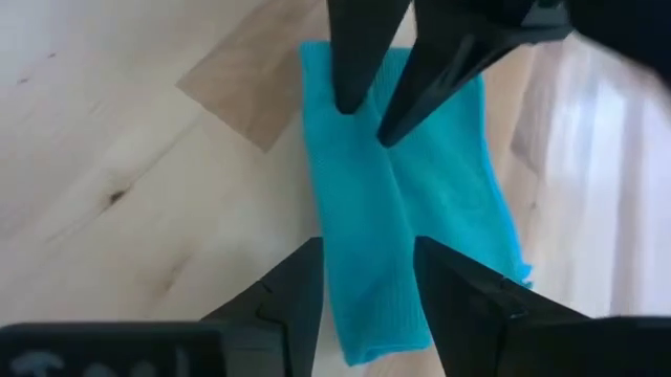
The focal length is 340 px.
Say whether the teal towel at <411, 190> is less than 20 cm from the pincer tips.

Yes.

